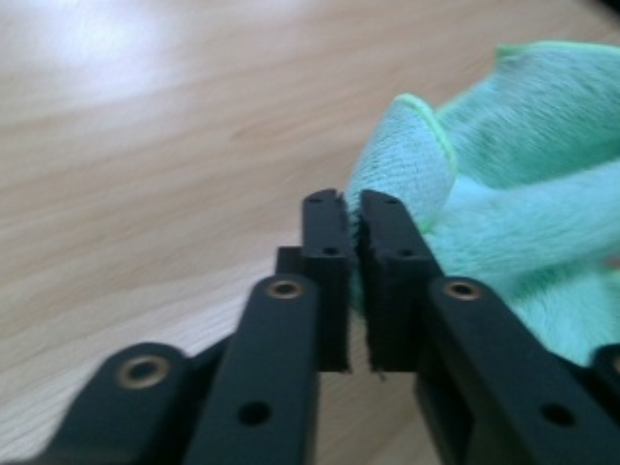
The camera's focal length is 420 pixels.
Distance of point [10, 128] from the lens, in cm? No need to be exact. about 20 cm
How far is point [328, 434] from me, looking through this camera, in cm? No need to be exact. about 16 cm
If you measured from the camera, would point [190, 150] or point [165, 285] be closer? point [165, 285]
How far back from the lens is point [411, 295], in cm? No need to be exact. about 8 cm
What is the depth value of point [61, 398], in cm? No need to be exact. about 14 cm
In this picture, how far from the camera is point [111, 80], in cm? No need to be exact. about 23 cm
